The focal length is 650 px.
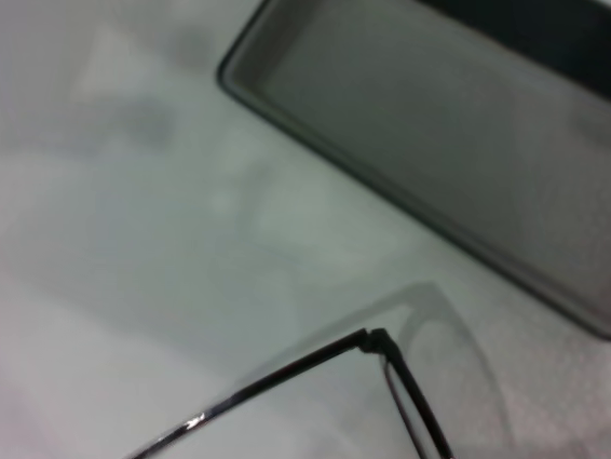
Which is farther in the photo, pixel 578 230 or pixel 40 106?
pixel 40 106

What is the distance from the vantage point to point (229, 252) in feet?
0.845

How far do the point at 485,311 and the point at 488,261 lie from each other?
17mm

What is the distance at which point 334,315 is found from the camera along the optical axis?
243 mm

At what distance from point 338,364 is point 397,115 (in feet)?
0.316

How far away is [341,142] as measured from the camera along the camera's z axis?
0.829 ft

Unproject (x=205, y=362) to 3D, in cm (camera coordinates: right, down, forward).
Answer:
(-3.9, 5.2, 25.5)

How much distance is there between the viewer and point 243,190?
0.259 metres

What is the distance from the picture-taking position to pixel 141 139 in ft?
0.903

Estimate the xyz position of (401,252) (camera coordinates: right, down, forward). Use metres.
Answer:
(0.035, 0.008, 0.240)

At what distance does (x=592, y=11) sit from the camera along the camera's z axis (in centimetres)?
23.5

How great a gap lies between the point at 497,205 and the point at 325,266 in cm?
6.6

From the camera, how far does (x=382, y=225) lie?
0.243 metres

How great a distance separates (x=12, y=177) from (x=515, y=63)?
218mm

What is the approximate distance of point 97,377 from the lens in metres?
0.268
